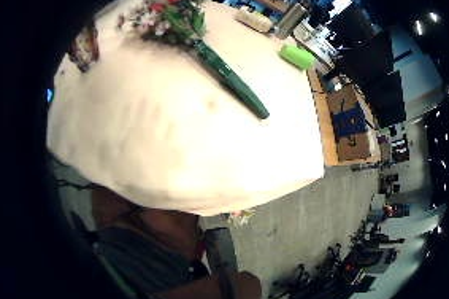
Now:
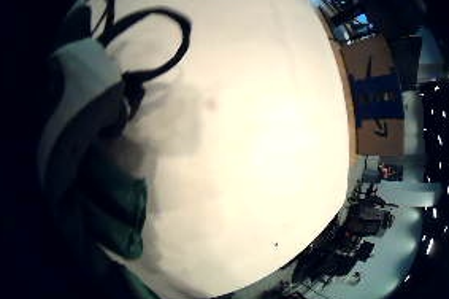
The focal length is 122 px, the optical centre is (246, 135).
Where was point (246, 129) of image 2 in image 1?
[279, 111]
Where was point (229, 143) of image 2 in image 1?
[276, 112]
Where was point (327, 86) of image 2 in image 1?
[303, 109]
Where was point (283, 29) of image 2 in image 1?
[288, 93]
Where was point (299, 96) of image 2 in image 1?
[291, 109]
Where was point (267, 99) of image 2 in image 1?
[283, 108]
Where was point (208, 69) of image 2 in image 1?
[274, 100]
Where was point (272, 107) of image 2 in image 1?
[284, 109]
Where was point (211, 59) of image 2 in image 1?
[274, 99]
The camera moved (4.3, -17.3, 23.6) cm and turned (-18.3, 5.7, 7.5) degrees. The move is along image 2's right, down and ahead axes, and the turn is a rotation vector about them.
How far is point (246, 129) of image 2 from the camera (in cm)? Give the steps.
In image 1: (279, 111)
Lens distortion: small
Corrected for the turn = (279, 111) rotated by (18.3, -5.7, -7.5) degrees = (263, 63)
Shift in y = 63 - 129 = -66 px
Pixels from centre = 63 - 135 = -72 px
Depth = (focal length * move down - pixels from centre * move ahead) / shift = (122 * (-17.3) - (-72) * 23.6) / (-66) = (-2110.6 - (-1699.2)) / (-66) = -411.4 / (-66) = 6.2 cm
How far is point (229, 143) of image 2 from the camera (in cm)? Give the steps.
In image 1: (276, 112)
Lens distortion: small
Corrected for the turn = (276, 112) rotated by (18.3, -5.7, -7.5) degrees = (260, 65)
Shift in y = 65 - 143 = -78 px
Pixels from centre = 65 - 135 = -70 px
Depth = (focal length * move down - pixels from centre * move ahead) / shift = (122 * (-17.3) - (-70) * 23.6) / (-78) = (-2110.6 - (-1652)) / (-78) = -458.6 / (-78) = 5.9 cm
